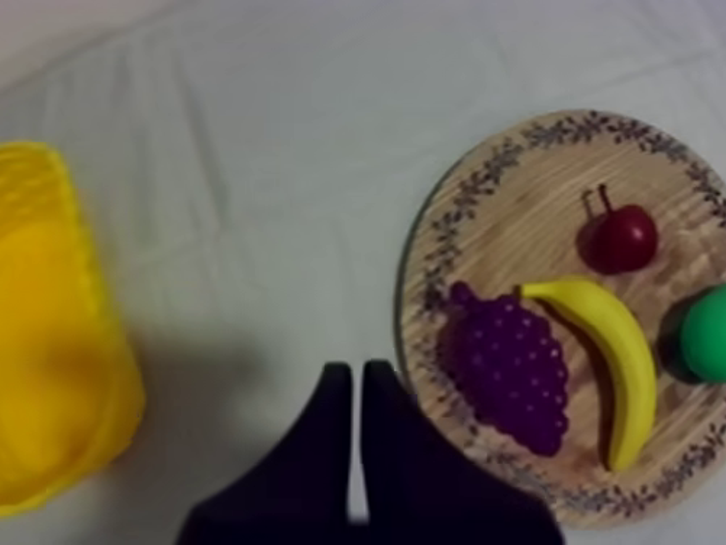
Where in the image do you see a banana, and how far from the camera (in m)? 619,370, 0.364 m
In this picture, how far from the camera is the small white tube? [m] This image doesn't seem to have a small white tube in it.
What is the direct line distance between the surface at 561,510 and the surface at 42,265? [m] 0.445 m
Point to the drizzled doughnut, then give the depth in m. I don't see the drizzled doughnut anywhere in the frame.
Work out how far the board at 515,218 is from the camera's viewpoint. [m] 0.413 m
